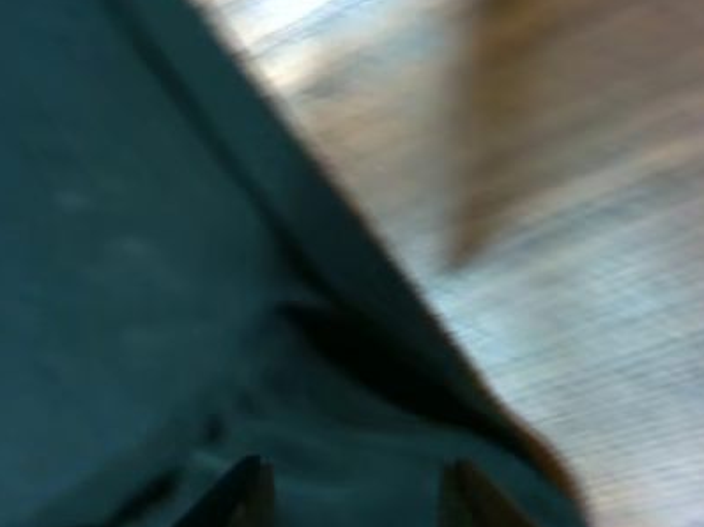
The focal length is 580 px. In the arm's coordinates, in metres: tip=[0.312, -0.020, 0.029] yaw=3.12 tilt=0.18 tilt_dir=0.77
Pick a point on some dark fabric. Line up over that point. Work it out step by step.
Dark fabric: pixel (108, 312)
Where the gripper would land: (376, 343)
Error right in the picture ≈ -0.063 m
Error up in the picture ≈ 0.003 m
Picture right, in the arm's axes = (cos(yaw), sin(yaw)) = (cos(3.12), sin(3.12)) = (-1.000, 0.022)
Picture up, in the arm's axes = (-sin(yaw), cos(yaw)) = (-0.022, -1.000)
Move = error right × picture right + error up × picture up = -0.063 × (-1.000, 0.022) + 0.003 × (-0.022, -1.000) = (0.063, -0.004) m
Target = tip + move = (0.312, -0.020) + (0.063, -0.004) = (0.375, -0.024) m
Length of the move = √(0.063² + (-0.004)²) = 0.063 m
Already lined up (within 0.02 m)? 0.063 ≥ 0.02, so no
